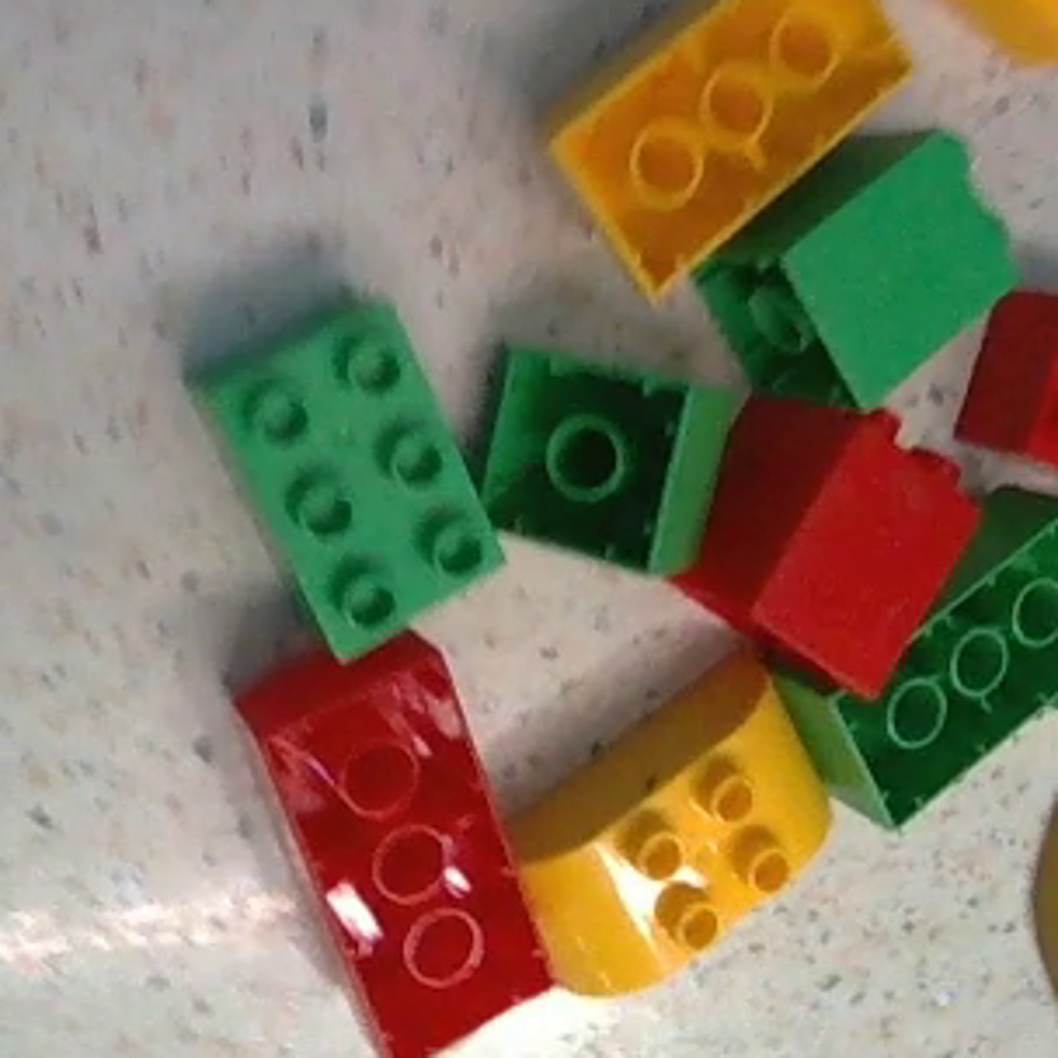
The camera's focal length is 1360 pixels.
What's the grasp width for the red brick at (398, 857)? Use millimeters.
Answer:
32 millimeters, roughly.
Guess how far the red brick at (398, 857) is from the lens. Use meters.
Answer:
Around 0.213 meters.
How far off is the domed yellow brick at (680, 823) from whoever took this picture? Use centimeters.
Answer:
Roughly 23.2 centimeters from the viewpoint.
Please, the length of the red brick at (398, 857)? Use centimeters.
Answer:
Maybe 6.6 centimeters.
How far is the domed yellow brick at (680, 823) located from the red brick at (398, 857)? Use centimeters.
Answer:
About 5.3 centimeters, straight-line.
